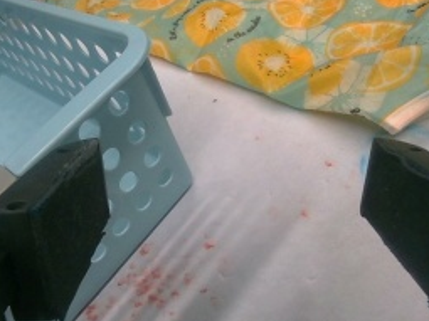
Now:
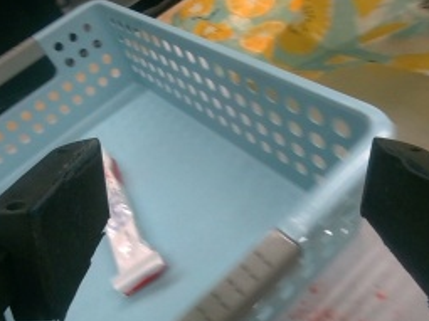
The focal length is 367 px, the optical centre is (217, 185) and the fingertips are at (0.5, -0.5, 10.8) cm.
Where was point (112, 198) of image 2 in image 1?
out of view
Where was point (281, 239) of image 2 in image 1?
[1, 174]
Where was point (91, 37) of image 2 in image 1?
out of view
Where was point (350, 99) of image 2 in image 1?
[114, 23]
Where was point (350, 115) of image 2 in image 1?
[112, 39]
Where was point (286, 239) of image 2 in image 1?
[8, 173]
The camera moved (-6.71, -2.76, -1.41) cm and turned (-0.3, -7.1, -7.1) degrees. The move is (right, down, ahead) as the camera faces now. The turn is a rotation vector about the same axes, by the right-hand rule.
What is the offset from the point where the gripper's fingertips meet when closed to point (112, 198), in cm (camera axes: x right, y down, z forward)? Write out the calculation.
Same point in image 1: out of view, so can't triangulate
Depth by eye ≈ 24.6 cm
Right of the camera = (x − centre x) × depth ÷ focal length = (112 − 217) × 24.6 ÷ 367 = -7.0 cm
Down from the camera = (y − centre y) × depth ÷ focal length = (198 − 185) × 24.6 ÷ 367 = 0.9 cm
From the fingertips = (right, down, depth) − fingertips = (-7.0, 0.9, 24.6) − (0.5, -0.5, 10.8) = (-7.5, 1.4, 13.8) cm
Between the fingers? no
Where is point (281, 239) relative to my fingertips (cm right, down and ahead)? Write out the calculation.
Same point in image 1: (1, 174)
Lens distortion: small
With the camera's turn undone = (1, 174) rotated by (0.3, 7.1, 7.1) degrees = (61, 151)
Shift in x = 61 − 281 = -220 px
Pixels from centre = 61 − 217 = -156 px
Depth = (focal length × move right − pixels from centre × move ahead) ÷ shift = (367 × (-6.71) − (-156) × (-1.41)) ÷ (-220) = (-2462.57 − 219.96) ÷ (-220) = -2682.53 ÷ (-220) = 12.2 cm
Right of the camera = (x − centre x) × depth ÷ focal length = (281 − 217) × 12.2 ÷ 367 = 2.1 cm
Down from the camera = (y − centre y) × depth ÷ focal length = (239 − 185) × 12.2 ÷ 367 = 1.8 cm
From the fingertips = (right, down, depth) − fingertips = (2.1, 1.8, 12.2) − (0.5, -0.5, 10.8) = (1.6, 2.3, 1.4) cm
Between the fingers? no
